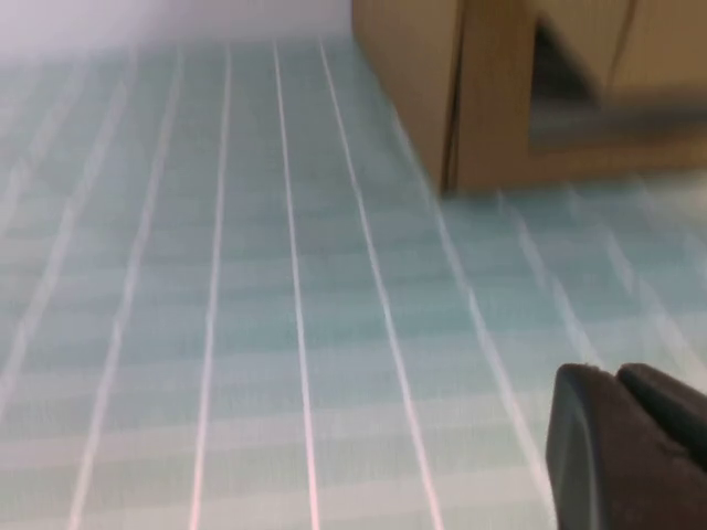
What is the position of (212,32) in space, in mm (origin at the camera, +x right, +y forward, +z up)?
(-148, 735, 260)

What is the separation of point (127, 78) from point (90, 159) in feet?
0.572

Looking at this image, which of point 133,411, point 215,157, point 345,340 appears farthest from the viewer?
point 215,157

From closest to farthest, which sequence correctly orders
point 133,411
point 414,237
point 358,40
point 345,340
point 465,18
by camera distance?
point 133,411 → point 345,340 → point 465,18 → point 414,237 → point 358,40

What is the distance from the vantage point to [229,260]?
413 mm

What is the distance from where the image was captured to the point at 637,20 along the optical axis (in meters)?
0.286

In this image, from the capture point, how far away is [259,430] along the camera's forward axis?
306 mm

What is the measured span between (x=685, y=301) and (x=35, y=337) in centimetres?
35.1

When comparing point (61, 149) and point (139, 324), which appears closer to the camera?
point (139, 324)

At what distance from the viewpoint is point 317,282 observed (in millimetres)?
393

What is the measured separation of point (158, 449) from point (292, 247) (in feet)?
0.533

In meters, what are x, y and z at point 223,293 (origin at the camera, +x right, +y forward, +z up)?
(-0.072, 0.387, -0.013)

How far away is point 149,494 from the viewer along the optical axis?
11.03 inches

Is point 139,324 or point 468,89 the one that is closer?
point 139,324

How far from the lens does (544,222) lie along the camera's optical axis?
0.438 metres

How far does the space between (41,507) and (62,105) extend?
1.443 ft

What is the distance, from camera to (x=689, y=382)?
322 mm

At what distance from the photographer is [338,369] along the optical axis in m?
0.335

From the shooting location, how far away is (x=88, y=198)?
478 millimetres

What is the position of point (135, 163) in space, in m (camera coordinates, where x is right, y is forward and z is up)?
(-0.164, 0.518, 0.083)

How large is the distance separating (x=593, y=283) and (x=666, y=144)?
0.472 feet

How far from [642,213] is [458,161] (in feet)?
0.408

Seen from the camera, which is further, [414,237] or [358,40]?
[358,40]
